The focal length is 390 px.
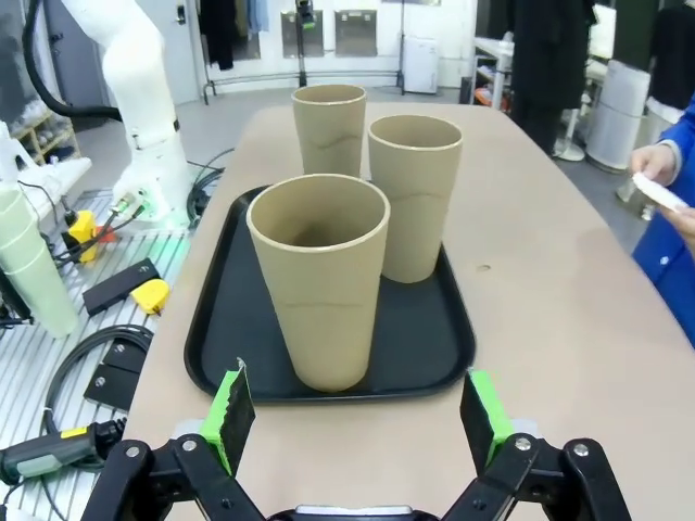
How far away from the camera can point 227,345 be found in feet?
1.15

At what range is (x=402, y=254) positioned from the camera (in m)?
0.38

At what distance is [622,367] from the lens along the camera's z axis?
1.039 feet

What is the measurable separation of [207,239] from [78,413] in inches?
12.39

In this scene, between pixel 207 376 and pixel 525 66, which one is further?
pixel 525 66

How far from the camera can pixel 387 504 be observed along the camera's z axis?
245 millimetres

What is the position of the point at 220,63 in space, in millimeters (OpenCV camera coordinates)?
(-1311, -2055, 3389)

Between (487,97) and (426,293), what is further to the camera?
(487,97)

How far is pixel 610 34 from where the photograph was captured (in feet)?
7.14

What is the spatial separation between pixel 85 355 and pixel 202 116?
3.37 meters

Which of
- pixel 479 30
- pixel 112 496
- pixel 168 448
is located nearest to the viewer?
pixel 112 496

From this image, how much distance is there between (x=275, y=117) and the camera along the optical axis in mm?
806

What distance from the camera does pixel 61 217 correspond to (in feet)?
2.47

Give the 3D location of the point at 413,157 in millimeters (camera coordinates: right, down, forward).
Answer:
(48, -90, 304)

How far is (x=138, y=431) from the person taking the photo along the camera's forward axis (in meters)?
0.28

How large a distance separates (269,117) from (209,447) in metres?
0.82

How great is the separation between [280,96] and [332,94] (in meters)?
3.59

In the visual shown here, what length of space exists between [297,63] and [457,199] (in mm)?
3723

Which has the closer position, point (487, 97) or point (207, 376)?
point (207, 376)

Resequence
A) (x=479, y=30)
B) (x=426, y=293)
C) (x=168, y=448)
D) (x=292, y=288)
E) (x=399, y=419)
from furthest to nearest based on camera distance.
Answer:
(x=479, y=30) > (x=426, y=293) > (x=399, y=419) > (x=292, y=288) > (x=168, y=448)

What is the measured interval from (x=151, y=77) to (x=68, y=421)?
0.57 m

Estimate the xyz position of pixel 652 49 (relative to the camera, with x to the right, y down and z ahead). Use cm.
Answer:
(178.7, -132.5, 158.6)

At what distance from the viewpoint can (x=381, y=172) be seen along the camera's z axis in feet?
1.07
